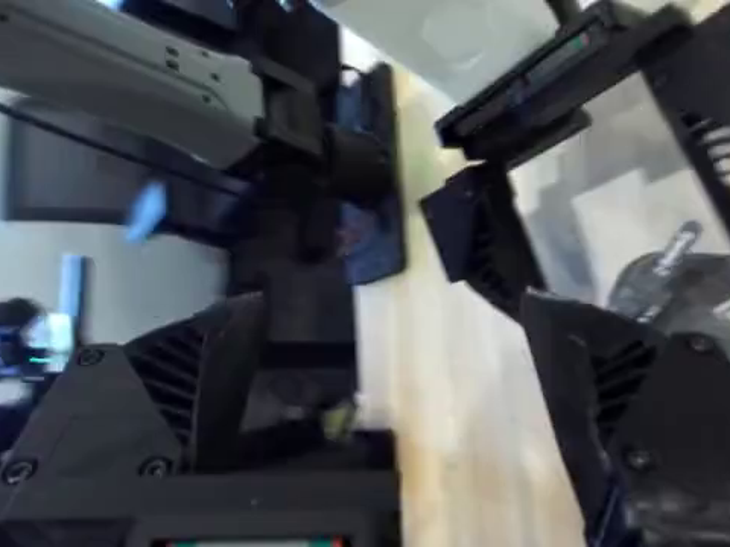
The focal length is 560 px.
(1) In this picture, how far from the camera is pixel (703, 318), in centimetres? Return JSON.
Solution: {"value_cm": 23.7}
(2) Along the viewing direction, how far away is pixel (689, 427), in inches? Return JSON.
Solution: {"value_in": 4.5}
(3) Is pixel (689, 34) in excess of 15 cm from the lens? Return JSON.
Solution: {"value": true}
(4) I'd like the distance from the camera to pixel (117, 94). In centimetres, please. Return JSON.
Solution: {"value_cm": 33.6}
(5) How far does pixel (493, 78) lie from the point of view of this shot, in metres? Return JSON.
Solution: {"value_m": 0.248}
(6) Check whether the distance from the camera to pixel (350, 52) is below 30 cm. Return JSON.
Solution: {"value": false}
